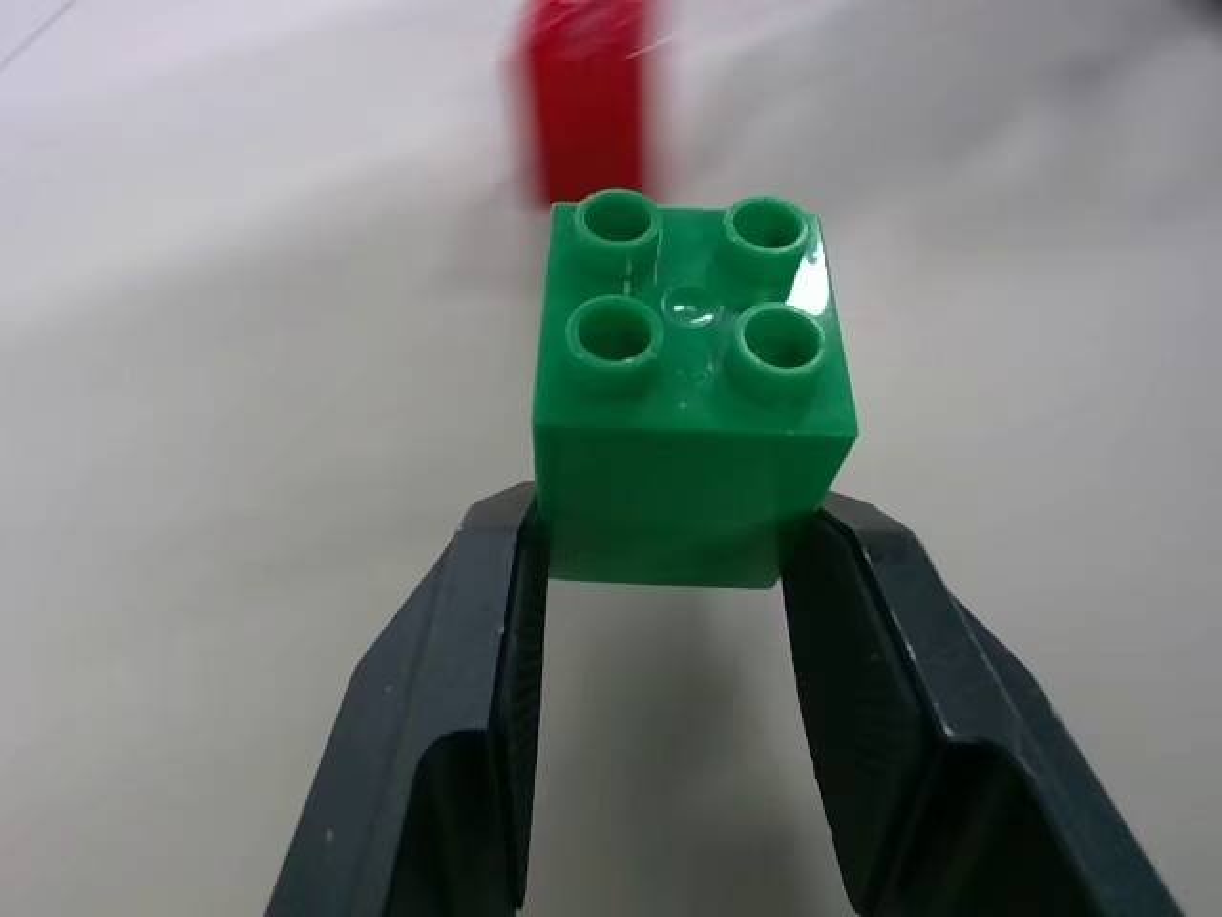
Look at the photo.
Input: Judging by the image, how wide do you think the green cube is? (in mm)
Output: 33
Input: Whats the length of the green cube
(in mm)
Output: 47
